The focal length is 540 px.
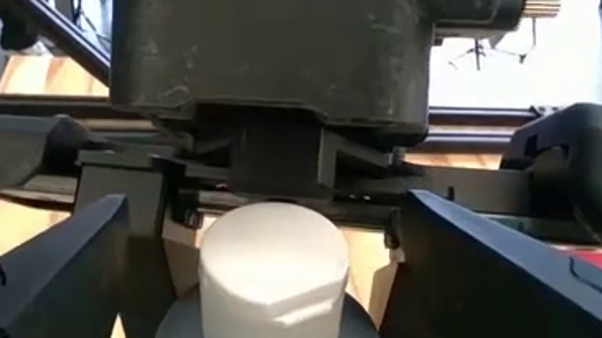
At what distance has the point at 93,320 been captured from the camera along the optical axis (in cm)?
8.4

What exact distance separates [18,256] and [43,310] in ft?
0.040

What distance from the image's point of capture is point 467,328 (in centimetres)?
9.2

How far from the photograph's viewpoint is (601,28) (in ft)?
9.802

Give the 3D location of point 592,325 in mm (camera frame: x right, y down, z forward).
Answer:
(32, 17, 67)

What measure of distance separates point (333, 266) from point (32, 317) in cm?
4.9

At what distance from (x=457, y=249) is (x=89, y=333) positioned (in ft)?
0.197

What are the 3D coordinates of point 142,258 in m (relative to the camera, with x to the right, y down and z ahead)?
(-0.034, 0.019, 0.113)

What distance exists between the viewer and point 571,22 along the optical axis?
3003mm

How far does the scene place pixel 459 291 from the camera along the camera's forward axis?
9.3 centimetres

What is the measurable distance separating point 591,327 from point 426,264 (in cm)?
3.8

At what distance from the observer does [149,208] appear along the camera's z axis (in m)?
0.114

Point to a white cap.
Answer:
(271, 291)

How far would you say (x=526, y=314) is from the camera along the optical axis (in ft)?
0.253

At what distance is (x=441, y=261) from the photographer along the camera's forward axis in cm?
9.8
